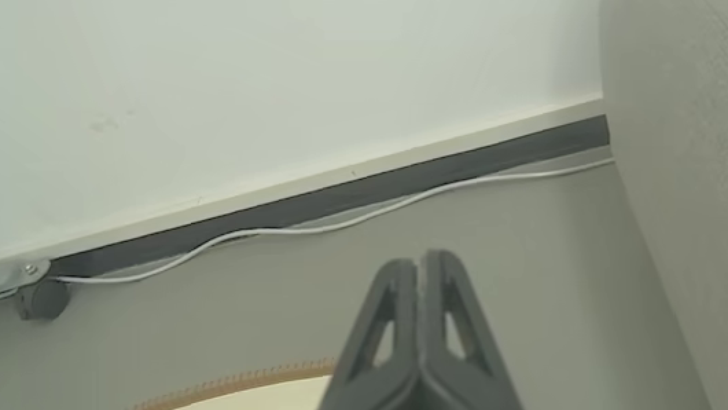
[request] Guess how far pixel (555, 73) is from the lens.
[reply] Looks like 0.770 m.
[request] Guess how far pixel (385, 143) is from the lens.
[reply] Looks like 0.844 m.
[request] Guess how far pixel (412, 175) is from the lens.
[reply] Looks like 0.863 m.
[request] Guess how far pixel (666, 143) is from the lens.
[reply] Looks like 0.399 m.
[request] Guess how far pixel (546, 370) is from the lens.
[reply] Looks like 0.612 m.
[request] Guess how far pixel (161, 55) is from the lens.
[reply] Looks like 0.771 m.
